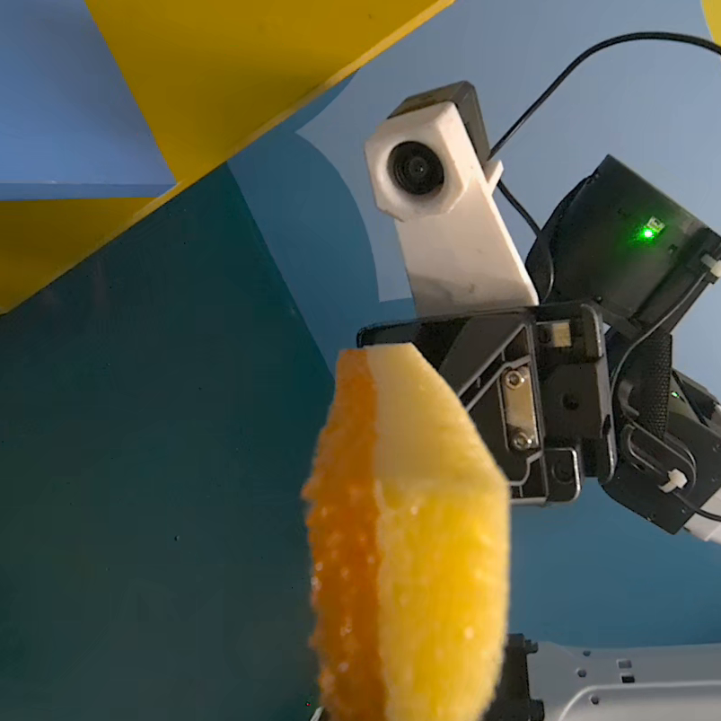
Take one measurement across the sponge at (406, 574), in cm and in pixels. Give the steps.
Real size ≈ 2.7 cm
Opposite edges: (312, 580), (508, 569)
Size in the image = √((508 - 312)² + (580 - 569)²) = 196 px
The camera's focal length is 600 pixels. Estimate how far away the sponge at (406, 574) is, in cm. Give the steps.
Distance = focal length × real size / size in the image = 600 × 2.7 / 196 = 8.3 cm
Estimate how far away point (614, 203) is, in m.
0.275
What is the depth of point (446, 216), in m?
0.220
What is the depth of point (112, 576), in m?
0.345
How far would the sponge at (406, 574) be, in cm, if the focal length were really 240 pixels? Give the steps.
Distance = focal length × real size / size in the image = 240 × 2.7 / 196 = 3.3 cm
